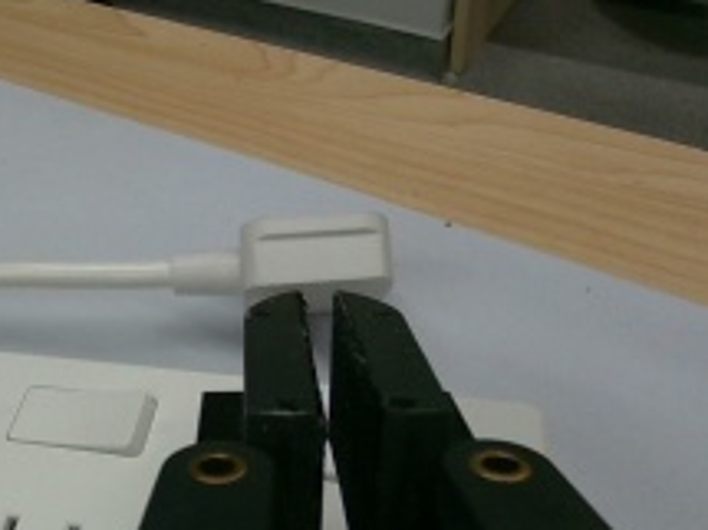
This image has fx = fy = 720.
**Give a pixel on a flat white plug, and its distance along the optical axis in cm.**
(314, 251), 16.4 centimetres

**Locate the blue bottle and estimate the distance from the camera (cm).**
No blue bottle in view

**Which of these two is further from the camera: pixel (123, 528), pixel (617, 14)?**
Pixel (617, 14)

